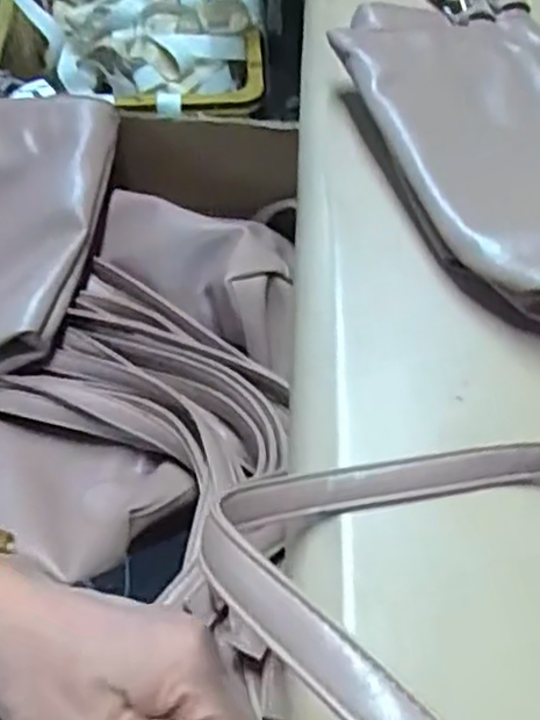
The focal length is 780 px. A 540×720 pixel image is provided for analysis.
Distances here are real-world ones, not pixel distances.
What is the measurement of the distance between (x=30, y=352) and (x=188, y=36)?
0.957m

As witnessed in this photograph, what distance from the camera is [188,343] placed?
63.0cm

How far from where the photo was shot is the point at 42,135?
28.30 inches

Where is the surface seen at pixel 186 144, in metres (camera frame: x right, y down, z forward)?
(-0.079, -0.204, 0.735)

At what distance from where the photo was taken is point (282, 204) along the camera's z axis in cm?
80.5

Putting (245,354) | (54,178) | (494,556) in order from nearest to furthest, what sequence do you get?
1. (494,556)
2. (245,354)
3. (54,178)

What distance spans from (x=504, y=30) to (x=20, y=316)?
0.428 meters

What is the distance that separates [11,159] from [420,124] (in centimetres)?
39.5

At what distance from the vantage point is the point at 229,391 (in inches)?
23.86

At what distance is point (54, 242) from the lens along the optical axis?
26.11 inches

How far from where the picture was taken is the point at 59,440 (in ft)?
2.072

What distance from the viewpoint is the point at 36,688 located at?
0.285m

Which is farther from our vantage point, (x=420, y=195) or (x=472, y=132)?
(x=472, y=132)

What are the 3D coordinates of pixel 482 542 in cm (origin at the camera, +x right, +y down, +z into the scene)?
(10.0, 8.6, 36.6)

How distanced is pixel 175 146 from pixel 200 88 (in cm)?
68.0

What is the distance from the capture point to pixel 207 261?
2.188 feet

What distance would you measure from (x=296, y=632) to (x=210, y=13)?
4.587ft

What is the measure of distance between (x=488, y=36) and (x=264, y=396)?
30.9 cm

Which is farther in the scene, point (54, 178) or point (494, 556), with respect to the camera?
point (54, 178)

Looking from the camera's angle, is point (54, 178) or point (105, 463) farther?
point (54, 178)

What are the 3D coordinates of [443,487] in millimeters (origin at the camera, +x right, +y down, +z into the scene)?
(82, 60, 369)

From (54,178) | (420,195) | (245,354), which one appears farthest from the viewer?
(54,178)

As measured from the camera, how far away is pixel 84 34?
60.26 inches
